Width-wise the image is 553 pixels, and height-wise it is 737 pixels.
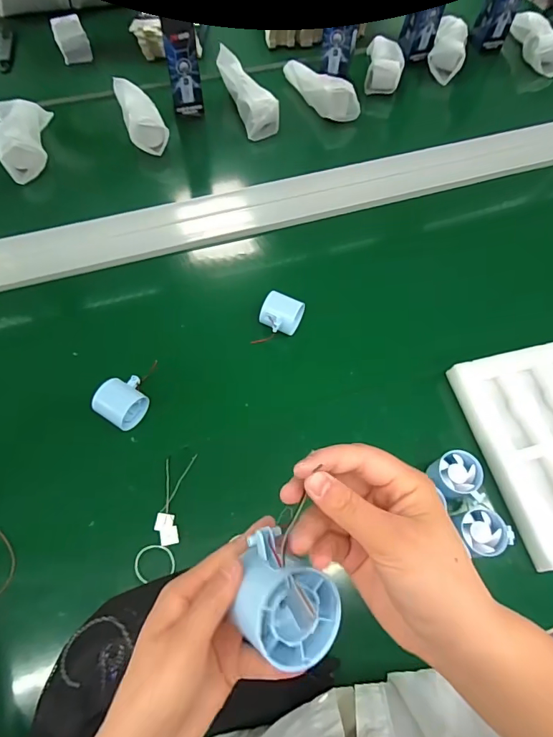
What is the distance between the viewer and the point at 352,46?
92.3 centimetres

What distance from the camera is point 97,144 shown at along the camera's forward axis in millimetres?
1328

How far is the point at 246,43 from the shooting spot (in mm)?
1064

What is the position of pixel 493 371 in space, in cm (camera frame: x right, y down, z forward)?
(32.3, 0.4, 65.1)

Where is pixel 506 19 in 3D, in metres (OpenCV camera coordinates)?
(0.537, -0.814, 1.023)

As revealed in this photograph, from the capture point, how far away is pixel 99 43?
110.2 centimetres

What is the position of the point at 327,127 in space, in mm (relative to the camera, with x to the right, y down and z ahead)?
(113, -542, 983)

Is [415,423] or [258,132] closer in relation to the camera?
[415,423]

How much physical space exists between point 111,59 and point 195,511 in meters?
1.161

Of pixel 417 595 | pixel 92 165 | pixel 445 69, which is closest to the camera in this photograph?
pixel 417 595

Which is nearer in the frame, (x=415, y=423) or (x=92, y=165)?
(x=415, y=423)

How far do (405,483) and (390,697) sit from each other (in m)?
0.281

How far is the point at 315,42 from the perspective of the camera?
1.036 meters

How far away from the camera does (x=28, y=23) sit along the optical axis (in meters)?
1.065

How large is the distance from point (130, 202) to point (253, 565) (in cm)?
150.4

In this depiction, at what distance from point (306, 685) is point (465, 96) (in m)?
1.379

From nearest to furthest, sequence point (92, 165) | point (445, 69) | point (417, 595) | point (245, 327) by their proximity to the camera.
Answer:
point (417, 595) → point (245, 327) → point (445, 69) → point (92, 165)

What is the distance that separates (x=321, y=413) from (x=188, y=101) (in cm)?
70.8

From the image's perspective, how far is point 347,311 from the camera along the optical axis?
0.722 m

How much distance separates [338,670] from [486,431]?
1.153ft

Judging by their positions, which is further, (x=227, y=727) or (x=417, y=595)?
(x=227, y=727)

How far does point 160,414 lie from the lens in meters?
0.641

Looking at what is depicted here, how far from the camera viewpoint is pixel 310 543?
21.8 centimetres
